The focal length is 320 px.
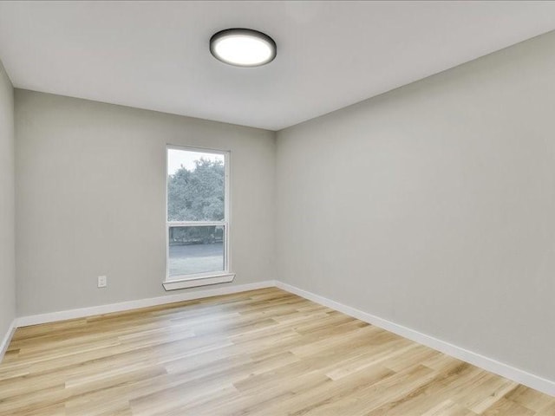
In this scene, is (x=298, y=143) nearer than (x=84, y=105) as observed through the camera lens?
No

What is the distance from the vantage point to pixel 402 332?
3086 millimetres

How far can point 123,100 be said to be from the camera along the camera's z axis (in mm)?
3607

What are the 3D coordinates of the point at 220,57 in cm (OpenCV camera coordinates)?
(-43, -114, 245)

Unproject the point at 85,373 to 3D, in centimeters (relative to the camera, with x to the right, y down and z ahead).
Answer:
(-141, 121, 237)

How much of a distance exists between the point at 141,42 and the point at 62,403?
8.04ft

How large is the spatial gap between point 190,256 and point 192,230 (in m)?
0.36

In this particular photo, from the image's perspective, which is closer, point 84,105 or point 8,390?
point 8,390

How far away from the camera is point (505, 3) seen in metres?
1.86

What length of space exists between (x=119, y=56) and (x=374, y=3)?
1927mm

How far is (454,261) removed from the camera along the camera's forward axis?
2678 mm

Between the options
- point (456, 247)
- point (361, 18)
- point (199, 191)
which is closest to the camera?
point (361, 18)

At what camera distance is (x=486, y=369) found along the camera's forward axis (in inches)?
96.3

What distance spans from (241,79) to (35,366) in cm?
287

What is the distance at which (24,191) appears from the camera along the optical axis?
10.8 ft

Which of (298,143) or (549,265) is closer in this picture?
(549,265)

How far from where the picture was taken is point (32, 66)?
2.73m

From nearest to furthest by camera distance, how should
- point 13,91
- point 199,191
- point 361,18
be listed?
point 361,18, point 13,91, point 199,191

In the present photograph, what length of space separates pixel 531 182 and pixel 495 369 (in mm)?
1396

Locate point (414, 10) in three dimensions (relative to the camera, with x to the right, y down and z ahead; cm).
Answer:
(83, -119, 195)

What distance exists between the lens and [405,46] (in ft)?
7.77

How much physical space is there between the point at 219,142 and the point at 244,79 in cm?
163

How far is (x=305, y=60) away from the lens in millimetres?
2604
